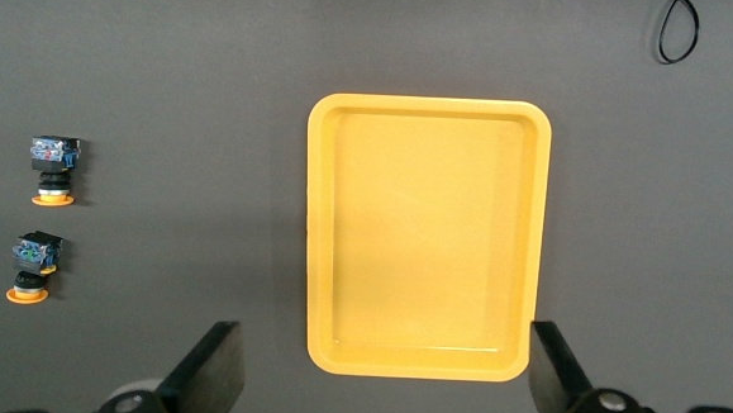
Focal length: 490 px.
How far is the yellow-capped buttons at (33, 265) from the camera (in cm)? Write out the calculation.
Physical size: about 8.6 cm
Opposite edges: (26, 302), (40, 232)
Size in pixels = sqrt((40 - 26)^2 + (302 - 232)^2) = 71 px
Distance = focal length * physical size / size in pixels = 490 * 8.6 / 71 = 59.4 cm
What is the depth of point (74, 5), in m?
0.55
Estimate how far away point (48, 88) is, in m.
0.56
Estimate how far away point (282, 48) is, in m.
0.55
